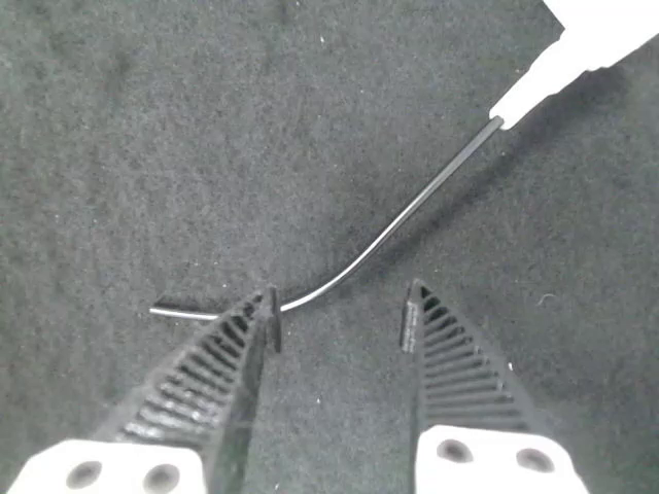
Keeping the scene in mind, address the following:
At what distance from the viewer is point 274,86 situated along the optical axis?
0.153m

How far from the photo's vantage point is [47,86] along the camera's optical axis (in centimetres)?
16.1

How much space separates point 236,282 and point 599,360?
4.56 inches

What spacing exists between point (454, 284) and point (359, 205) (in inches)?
1.53

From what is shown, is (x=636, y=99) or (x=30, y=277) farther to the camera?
(x=30, y=277)

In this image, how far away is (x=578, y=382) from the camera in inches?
5.65

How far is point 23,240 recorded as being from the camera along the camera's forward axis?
16.3 cm

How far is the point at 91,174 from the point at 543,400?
0.539 feet

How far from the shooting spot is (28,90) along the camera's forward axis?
6.38 inches

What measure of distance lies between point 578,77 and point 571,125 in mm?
14

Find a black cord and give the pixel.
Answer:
[447,173]

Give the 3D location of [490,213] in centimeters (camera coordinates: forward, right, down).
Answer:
(14.5, 5.2, -0.8)

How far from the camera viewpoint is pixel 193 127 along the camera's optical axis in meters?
0.156

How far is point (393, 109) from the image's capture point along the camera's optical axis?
0.148 metres

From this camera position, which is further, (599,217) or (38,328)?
(38,328)

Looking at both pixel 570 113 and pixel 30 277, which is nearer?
pixel 570 113

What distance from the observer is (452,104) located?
0.146 m

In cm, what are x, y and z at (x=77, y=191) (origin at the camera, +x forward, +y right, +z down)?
(16.1, -8.4, -1.7)
